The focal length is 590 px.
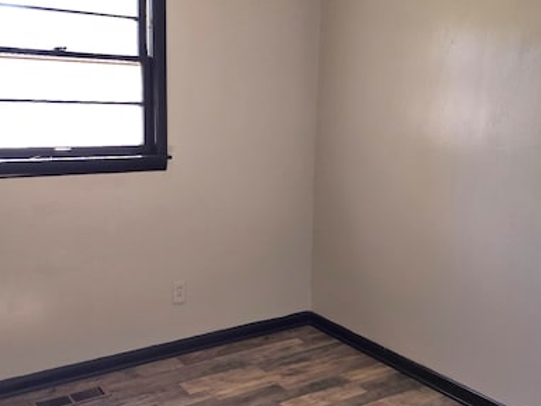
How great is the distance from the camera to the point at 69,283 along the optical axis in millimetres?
2842

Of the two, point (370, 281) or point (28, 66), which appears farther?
point (370, 281)

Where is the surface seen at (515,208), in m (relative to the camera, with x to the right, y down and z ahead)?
(1.02, 0.02, 2.53)

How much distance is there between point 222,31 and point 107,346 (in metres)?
1.75

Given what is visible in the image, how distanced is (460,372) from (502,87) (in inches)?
51.8

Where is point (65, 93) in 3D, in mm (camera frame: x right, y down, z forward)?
(-974, -520, 2759)

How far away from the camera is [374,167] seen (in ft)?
10.5

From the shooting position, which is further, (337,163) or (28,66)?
(337,163)

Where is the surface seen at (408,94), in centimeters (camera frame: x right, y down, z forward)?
(68, -54, 297)

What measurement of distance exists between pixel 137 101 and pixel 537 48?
184 cm

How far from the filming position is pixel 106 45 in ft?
9.34

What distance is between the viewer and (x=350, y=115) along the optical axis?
10.9 ft

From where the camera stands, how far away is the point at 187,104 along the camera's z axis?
10.1 ft

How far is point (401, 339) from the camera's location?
312 centimetres

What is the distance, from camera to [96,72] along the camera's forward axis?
9.33 feet

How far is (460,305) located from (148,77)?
1.88 metres

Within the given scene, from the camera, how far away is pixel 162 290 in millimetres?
3140

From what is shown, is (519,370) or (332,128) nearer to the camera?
(519,370)

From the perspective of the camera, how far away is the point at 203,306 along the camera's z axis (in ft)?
10.8

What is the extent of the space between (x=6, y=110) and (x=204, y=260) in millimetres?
1283

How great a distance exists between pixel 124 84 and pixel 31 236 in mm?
865
